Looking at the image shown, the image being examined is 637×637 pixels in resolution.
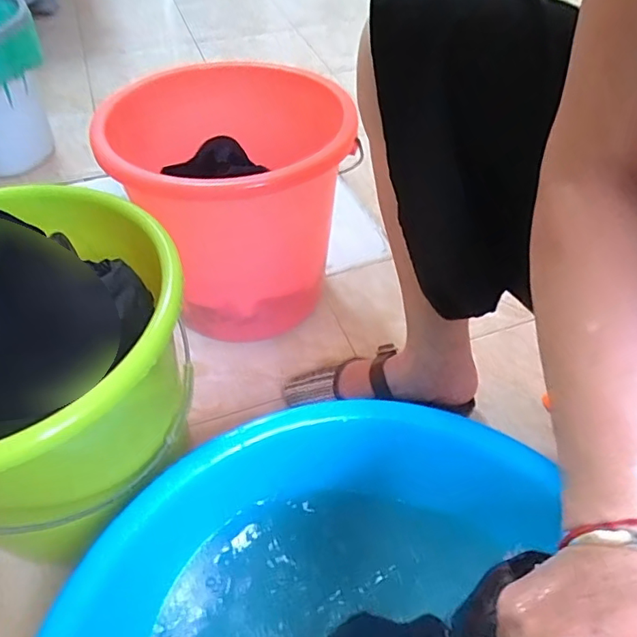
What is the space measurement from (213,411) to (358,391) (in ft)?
0.644

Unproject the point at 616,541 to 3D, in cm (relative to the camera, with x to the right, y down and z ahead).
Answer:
(14.8, 11.0, 25.8)

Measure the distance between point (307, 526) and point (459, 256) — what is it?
1.038 ft

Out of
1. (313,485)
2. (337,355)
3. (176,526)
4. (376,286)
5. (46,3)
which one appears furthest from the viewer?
(46,3)

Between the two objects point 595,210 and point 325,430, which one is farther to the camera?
point 325,430

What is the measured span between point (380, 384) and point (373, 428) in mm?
140

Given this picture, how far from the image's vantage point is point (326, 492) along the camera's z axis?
543 mm

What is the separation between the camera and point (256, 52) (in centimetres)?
163.9

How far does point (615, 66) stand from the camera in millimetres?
252

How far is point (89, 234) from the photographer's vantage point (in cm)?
54.6

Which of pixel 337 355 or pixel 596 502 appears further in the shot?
pixel 337 355

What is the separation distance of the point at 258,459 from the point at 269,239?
0.251 meters

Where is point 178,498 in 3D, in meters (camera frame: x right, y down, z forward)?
(-0.126, 0.162, 0.468)

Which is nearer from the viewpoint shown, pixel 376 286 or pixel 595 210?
pixel 595 210

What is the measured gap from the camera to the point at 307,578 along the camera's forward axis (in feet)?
1.675

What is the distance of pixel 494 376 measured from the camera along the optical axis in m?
0.731

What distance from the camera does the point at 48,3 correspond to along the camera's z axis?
142.4 centimetres

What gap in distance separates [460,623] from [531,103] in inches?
14.28

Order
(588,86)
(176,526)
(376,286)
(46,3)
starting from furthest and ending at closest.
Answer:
(46,3) > (376,286) > (176,526) > (588,86)

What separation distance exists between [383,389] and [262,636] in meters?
0.297

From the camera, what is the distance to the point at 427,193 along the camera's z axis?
453mm

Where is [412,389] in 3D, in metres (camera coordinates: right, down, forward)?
(0.118, 0.089, 0.648)

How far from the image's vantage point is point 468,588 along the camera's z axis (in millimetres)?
505
